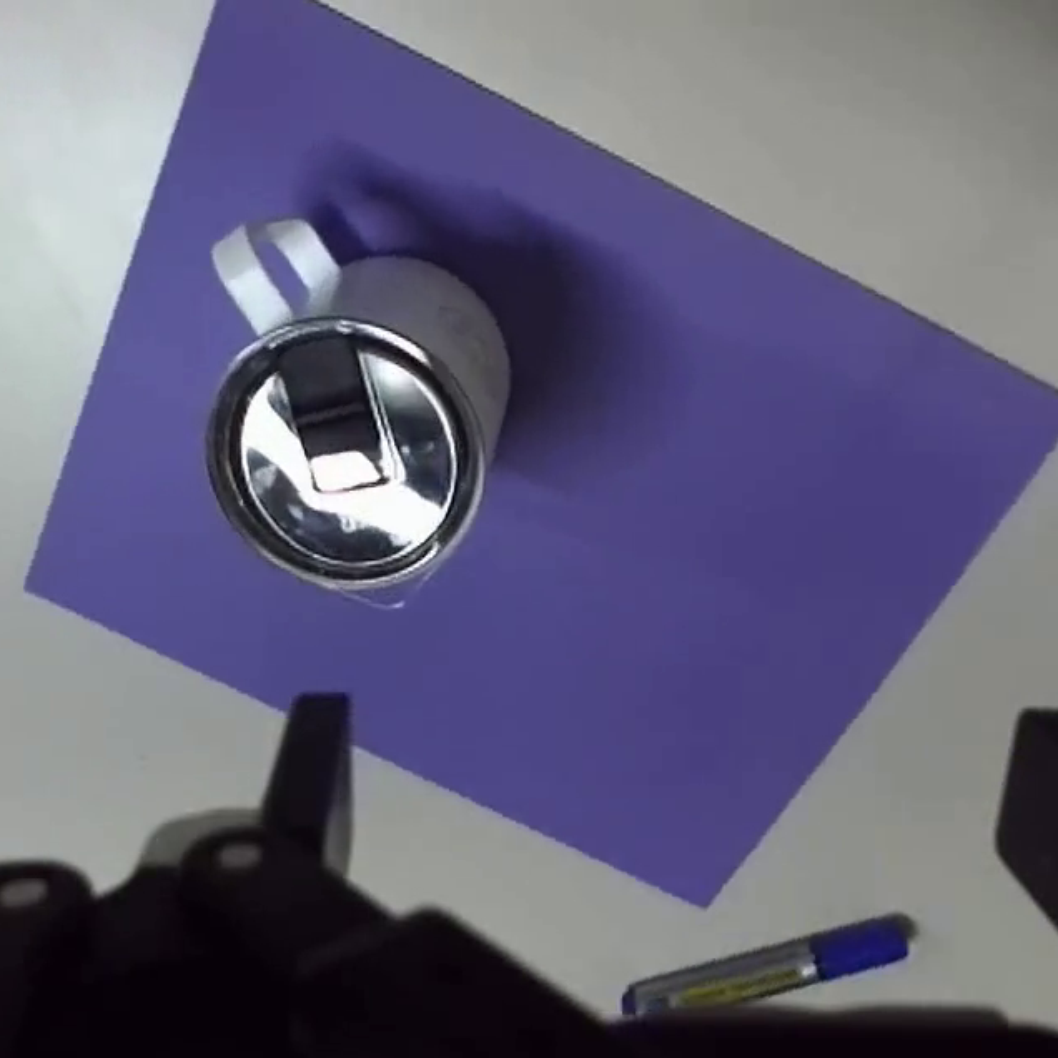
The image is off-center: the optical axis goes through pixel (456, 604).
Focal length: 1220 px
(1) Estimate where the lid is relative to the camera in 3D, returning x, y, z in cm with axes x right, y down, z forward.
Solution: (-3.5, -4.9, 37.0)
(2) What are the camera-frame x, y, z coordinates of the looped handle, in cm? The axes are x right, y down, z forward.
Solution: (-5.6, -8.8, 36.5)
